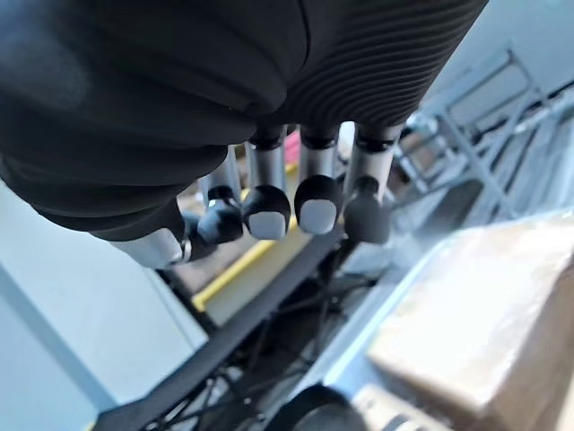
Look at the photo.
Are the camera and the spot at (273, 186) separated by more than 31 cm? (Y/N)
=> N
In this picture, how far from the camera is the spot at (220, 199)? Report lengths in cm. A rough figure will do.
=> 13 cm
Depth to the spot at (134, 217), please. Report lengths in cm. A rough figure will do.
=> 7 cm
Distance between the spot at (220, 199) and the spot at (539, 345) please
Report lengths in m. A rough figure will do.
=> 0.27 m
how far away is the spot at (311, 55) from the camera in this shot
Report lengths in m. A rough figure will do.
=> 0.07 m
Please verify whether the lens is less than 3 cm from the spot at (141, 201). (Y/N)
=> N
